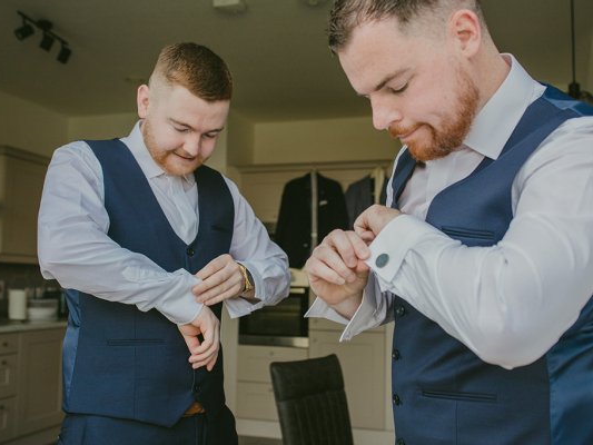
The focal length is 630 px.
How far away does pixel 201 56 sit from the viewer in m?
1.56

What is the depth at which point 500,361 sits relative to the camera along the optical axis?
2.32ft

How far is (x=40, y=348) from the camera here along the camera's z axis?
16.0 feet

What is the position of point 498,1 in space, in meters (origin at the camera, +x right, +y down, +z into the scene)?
(1.13, -1.24, 3.48)

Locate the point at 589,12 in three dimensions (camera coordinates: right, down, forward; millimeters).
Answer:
(1743, -1249, 3700)

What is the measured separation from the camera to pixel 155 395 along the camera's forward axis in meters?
1.43

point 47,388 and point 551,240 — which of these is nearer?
point 551,240

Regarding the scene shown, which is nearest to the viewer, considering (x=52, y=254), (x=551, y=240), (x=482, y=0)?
(x=551, y=240)

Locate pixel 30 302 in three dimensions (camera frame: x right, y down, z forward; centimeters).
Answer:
(-217, 65, 514)

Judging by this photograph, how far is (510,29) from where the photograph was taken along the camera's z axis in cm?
390

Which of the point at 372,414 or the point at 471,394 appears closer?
the point at 471,394

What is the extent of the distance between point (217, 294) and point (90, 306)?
0.29m

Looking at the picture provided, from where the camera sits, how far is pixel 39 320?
5032 mm

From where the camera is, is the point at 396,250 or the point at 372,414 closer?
the point at 396,250

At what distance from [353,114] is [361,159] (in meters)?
0.47

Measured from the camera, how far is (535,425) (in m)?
0.84

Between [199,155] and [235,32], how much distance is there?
8.79ft

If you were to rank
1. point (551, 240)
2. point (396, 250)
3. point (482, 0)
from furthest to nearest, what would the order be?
1. point (482, 0)
2. point (396, 250)
3. point (551, 240)

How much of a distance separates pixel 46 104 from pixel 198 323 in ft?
16.7

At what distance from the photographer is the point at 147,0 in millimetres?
3598

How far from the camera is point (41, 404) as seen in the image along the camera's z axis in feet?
16.0

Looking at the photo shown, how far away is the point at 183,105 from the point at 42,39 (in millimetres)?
2913

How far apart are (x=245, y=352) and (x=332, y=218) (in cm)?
146
